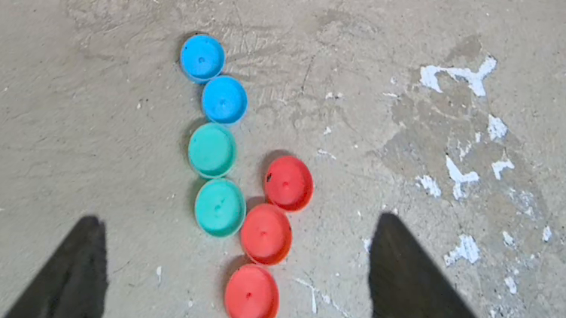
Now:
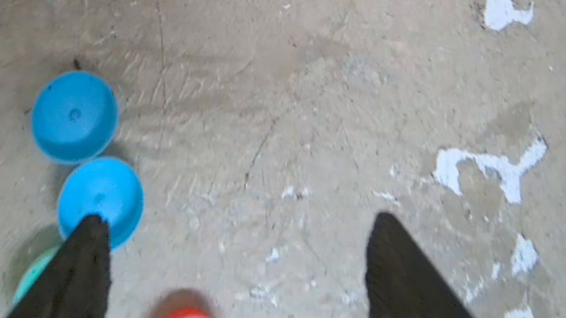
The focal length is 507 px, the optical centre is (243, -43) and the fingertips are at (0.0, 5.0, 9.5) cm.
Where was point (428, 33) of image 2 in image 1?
[398, 1]
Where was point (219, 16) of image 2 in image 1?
[269, 5]
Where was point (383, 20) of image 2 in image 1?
out of view
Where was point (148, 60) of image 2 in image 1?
[234, 31]
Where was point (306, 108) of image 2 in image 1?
[330, 49]
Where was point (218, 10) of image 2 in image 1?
[267, 1]
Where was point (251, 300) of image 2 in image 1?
[319, 156]
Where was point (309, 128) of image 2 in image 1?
[334, 59]
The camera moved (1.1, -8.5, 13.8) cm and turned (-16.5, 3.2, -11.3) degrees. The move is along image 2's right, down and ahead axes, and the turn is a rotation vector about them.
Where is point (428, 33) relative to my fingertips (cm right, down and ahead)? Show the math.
Same point in image 1: (398, 1)
Lens distortion: small
Corrected for the turn = (398, 1) rotated by (16.5, -3.2, 11.3) degrees = (372, -118)
Parallax in y = -118 - 33 = -151 px
Pixels from centre = -118 - (-43) = -75 px
Depth = (focal length · move down - pixels from centre · move ahead) / parallax = (507 · (-8.5) - (-75) · 13.8) / (-151) = (-4309.5 - (-1035)) / (-151) = -3274.5 / (-151) = 21.7 cm
Right of the camera ≈ 7.9 cm
Down from the camera ≈ 3.1 cm
From the fingertips = (right, down, depth) - fingertips = (7.9, 3.1, 21.7) - (0.0, 5.0, 9.5) = (7.9, -1.9, 12.2) cm
Between the fingers? no
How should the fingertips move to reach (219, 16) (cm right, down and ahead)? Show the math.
Same point in image 1: (269, 5)
Lens distortion: small
Corrected for the turn = (269, 5) rotated by (16.5, -3.2, 11.3) degrees = (245, -140)
Parallax in y = -140 - 16 = -156 px
Pixels from centre = -140 - (-43) = -97 px
Depth = (focal length · move down - pixels from centre · move ahead) / parallax = (507 · (-8.5) - (-97) · 13.8) / (-156) = (-4309.5 - (-1338.6)) / (-156) = -2970.9 / (-156) = 19.0 cm
Right of the camera = (x - centre x) · depth / focal length = (219 - 243) · 19.0 / 507 = -0.9 cm
Down from the camera = (y - centre y) · depth / focal length = (16 - (-43)) · 19.0 / 507 = 2.2 cm
From the fingertips = (right, down, depth) - fingertips = (-0.9, 2.2, 19.0) - (0.0, 5.0, 9.5) = (-0.9, -2.8, 9.5) cm
Between the fingers? no
